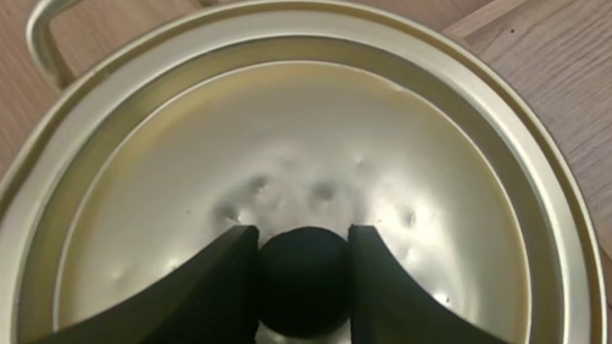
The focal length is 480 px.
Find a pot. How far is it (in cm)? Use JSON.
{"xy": [278, 115], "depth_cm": 14.3}
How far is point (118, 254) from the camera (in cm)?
12.8
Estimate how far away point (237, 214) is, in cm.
13.1
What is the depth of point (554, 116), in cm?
22.3
